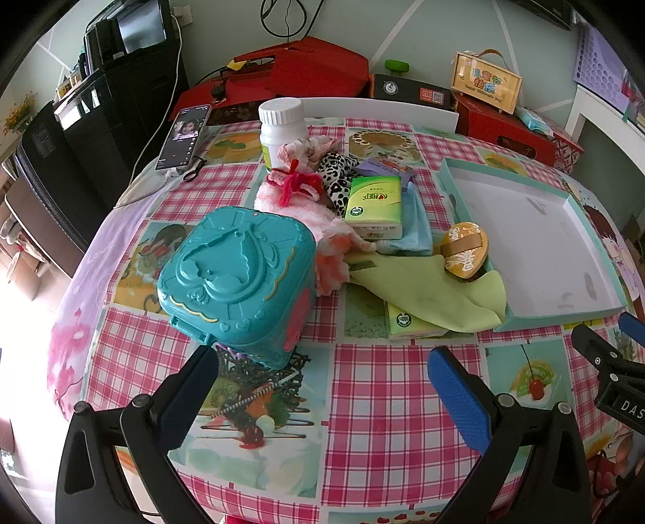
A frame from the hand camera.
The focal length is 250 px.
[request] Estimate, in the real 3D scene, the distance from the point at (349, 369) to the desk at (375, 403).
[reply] That's roughly 3.2 centimetres.
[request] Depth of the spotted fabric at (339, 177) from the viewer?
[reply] 23.3 centimetres or so.
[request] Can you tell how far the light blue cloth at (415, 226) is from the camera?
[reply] 19.5 centimetres, roughly.
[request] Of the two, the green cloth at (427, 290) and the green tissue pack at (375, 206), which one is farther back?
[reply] The green tissue pack lies farther out.
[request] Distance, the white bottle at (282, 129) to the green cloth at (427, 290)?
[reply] Just about 21.8 centimetres.
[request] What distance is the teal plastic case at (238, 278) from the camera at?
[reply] The teal plastic case at (238, 278) sits about 11.2 centimetres away.
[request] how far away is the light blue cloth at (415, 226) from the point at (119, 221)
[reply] 39.5 centimetres
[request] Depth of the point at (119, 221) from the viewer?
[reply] The depth is 27.4 centimetres.
